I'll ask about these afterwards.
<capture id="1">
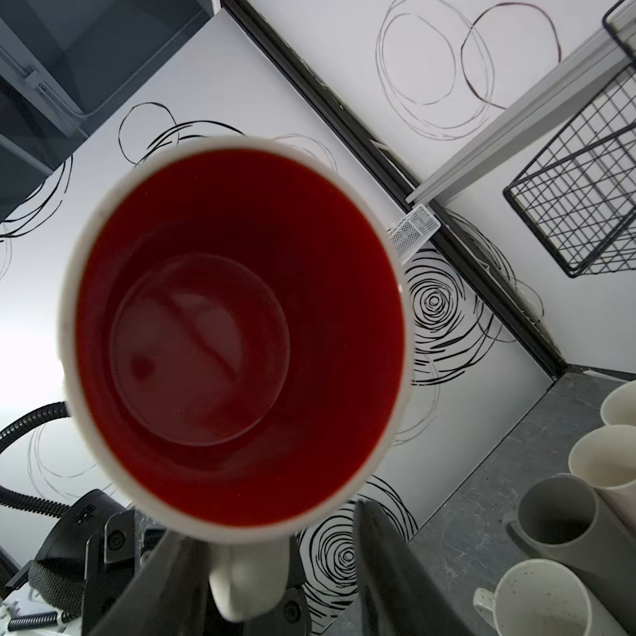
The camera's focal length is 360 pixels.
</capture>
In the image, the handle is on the right.
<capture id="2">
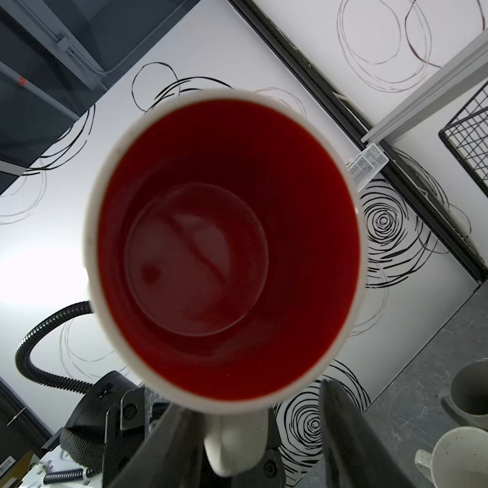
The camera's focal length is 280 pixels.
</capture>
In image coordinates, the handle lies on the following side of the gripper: right.
